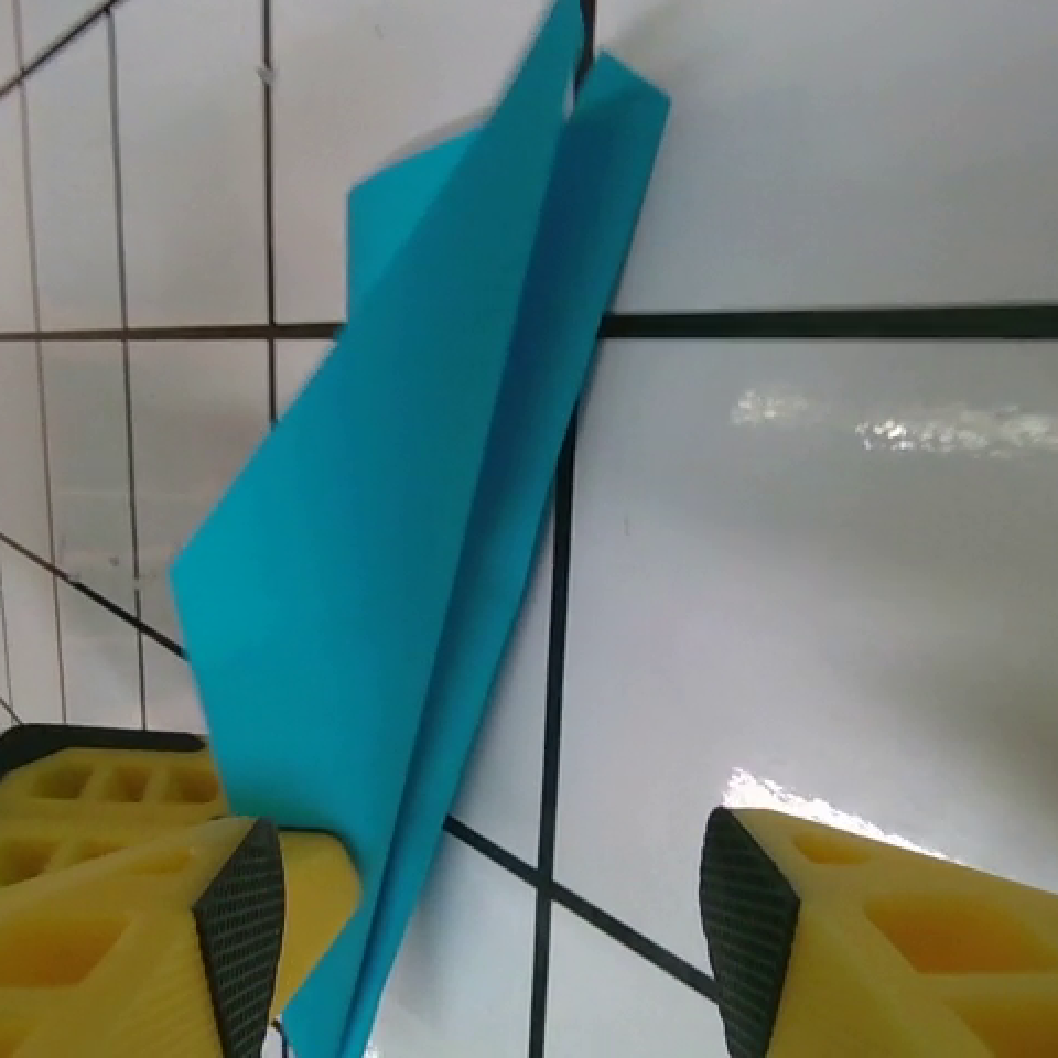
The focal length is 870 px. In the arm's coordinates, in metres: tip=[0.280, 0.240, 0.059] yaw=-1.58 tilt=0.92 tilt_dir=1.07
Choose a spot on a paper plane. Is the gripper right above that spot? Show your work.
Paper plane: pixel (430, 552)
Where the gripper would land: (749, 754)
Gap right in the image ≈ -0.036 m
Gap up in the image ≈ 0.030 m
Image right, in the arm's axes = (cos(yaw), sin(yaw)) = (cos(-1.58), sin(-1.58)) = (-0.009, -1.000)
Image up, in the arm's axes = (-sin(yaw), cos(yaw)) = (1.000, -0.009)
Move = gap right × image right + gap up × image up = -0.036 × (-0.009, -1.000) + 0.030 × (1.000, -0.009) = (0.030, 0.036) m
Target = tip + move = (0.280, 0.240) + (0.030, 0.036) = (0.310, 0.276) m
Length of the move = √(0.030² + 0.036²) = 0.047 m
Lined up (within 0.02 m)? 0.047 ≥ 0.02, so no
